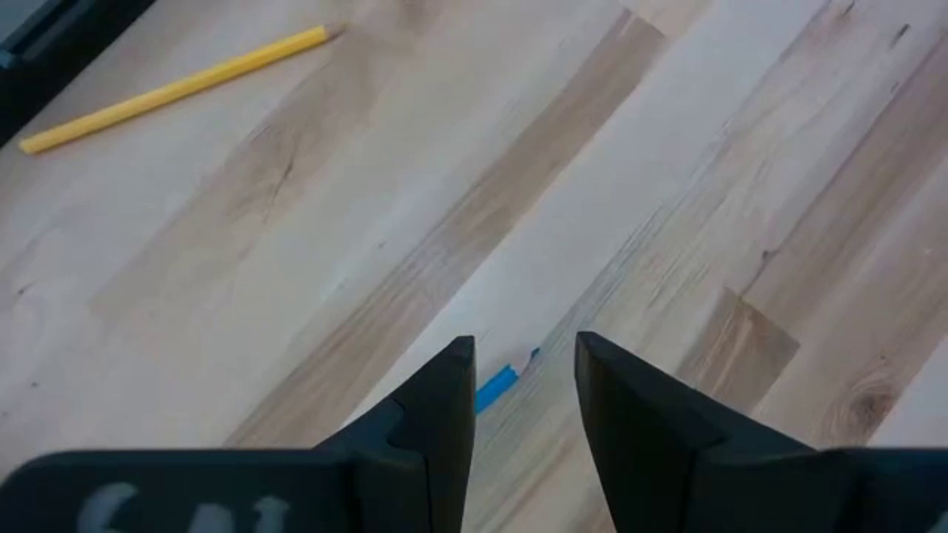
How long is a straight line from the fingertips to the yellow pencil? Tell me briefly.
About 21.2 centimetres.
